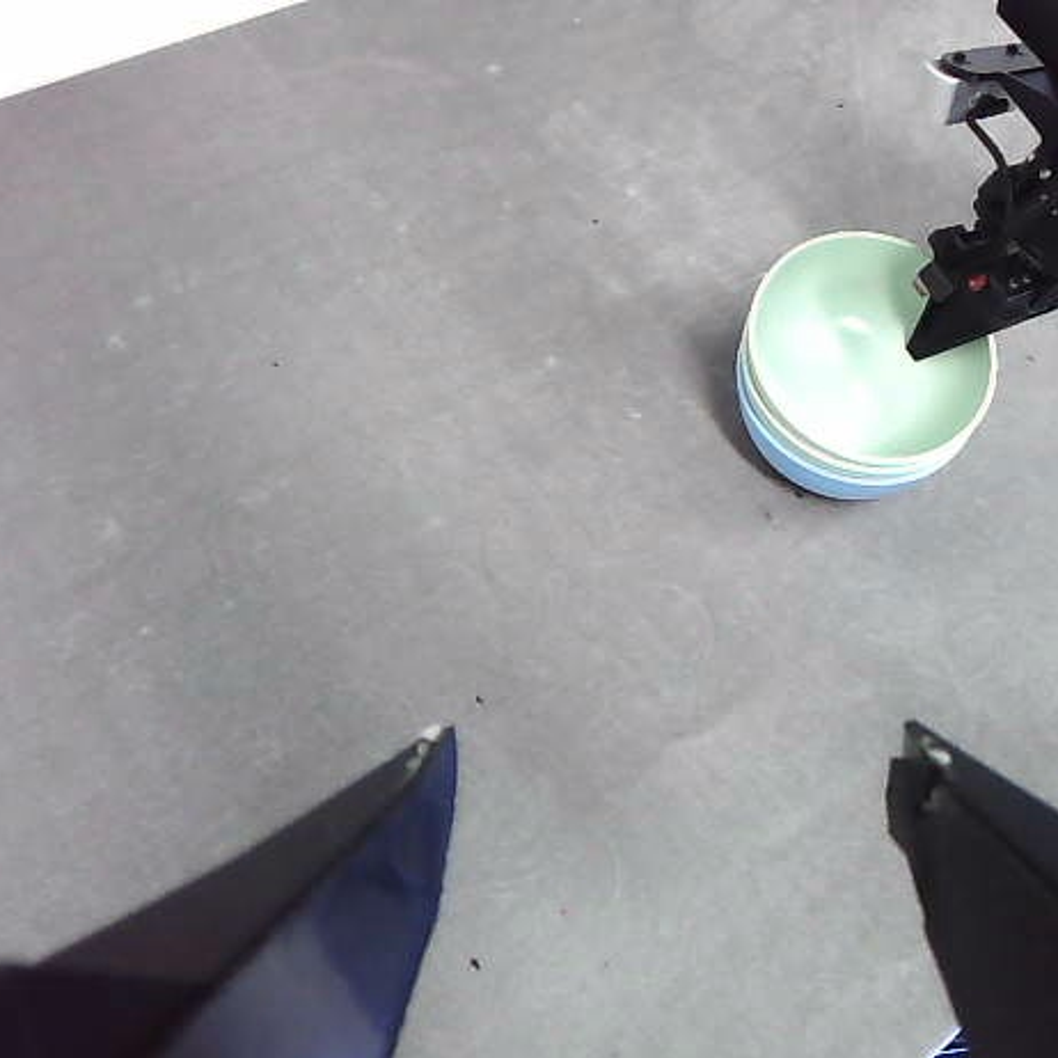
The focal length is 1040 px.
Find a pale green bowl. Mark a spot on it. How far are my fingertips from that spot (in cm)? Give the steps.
Where the fingertips would meet: at (675, 760), depth ≈ 13.3 cm
Pale green bowl: at (839, 383), depth ≈ 62.1 cm
Forward = object depth - fingertip depth = 62.1 - 13.3 = 48.8 cm
Right of the fingertips ≈ 9.7 cm
Down from the fingertips ≈ -12.7 cm
Distance = sqrt(forward^2 + right^2 + down^2) = sqrt(48.8^2 + 9.7^2 + (-12.7)^2) = 51.3 cm
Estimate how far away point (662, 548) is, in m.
0.57
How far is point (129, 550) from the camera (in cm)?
53.7
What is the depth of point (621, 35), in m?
0.81
